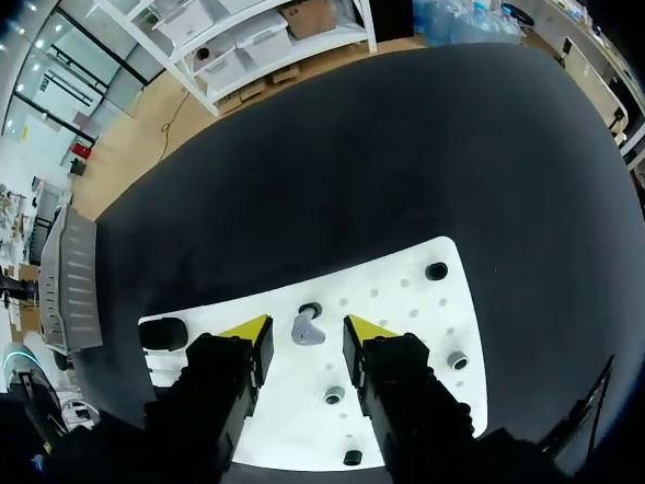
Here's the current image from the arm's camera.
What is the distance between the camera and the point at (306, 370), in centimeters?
13.8 centimeters

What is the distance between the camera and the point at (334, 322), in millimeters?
141 millimeters

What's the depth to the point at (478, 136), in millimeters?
146 millimeters

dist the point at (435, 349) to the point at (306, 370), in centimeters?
8.5 centimeters

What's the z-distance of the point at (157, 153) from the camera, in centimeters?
145.1 centimeters

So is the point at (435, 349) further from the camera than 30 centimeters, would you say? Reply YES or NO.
NO

